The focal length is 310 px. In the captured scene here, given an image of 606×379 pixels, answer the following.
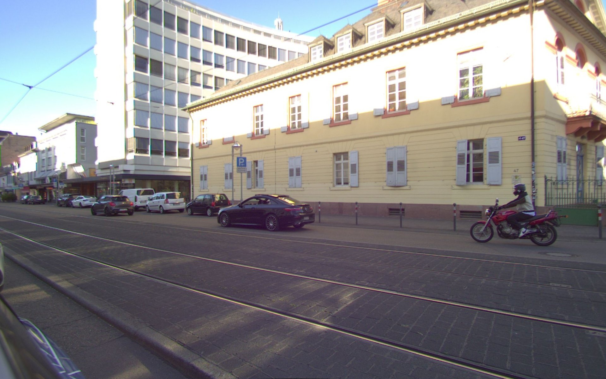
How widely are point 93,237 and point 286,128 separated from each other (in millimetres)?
13729

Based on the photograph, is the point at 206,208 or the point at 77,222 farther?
the point at 206,208

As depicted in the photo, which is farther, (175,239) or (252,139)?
(252,139)

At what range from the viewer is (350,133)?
1826 centimetres

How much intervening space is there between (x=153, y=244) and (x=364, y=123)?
42.1ft

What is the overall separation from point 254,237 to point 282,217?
1890mm

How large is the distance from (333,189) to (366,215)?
2.59 metres

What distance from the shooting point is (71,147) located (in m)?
51.3

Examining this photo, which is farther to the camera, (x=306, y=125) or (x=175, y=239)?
(x=306, y=125)

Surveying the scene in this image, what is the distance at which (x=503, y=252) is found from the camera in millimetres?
7458

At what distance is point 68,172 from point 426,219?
58480mm

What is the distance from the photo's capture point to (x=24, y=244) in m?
9.18

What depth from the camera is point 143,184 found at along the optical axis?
4461 centimetres

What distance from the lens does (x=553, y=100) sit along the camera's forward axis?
13.2 meters

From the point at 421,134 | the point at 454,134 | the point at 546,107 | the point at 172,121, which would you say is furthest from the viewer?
the point at 172,121

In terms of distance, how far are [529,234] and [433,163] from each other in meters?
7.31

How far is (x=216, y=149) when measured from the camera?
26.5m

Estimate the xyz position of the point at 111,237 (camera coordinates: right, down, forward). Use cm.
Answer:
(-622, 159, 1047)

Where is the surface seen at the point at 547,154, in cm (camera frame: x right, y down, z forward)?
(1007, -133, 1273)

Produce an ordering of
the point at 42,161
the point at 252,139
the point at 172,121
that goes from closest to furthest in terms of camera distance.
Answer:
the point at 252,139 < the point at 172,121 < the point at 42,161

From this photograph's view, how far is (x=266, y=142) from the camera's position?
2272 cm

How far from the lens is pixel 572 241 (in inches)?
320

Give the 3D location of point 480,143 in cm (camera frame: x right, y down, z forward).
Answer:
(923, -219, 1593)
